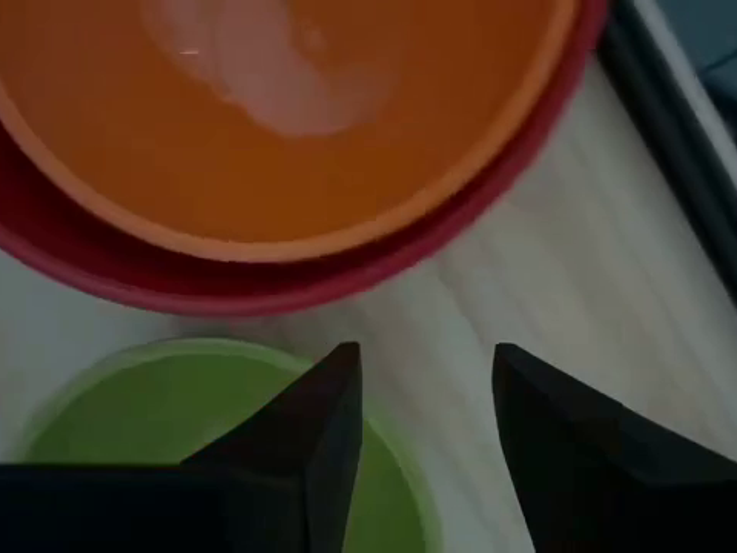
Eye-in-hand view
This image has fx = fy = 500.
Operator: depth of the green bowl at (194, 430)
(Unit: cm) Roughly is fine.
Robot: 28 cm
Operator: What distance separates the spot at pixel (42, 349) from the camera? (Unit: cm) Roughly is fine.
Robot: 28 cm
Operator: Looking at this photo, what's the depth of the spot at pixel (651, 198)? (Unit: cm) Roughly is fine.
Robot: 27 cm
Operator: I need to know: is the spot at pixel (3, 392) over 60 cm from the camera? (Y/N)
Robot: N
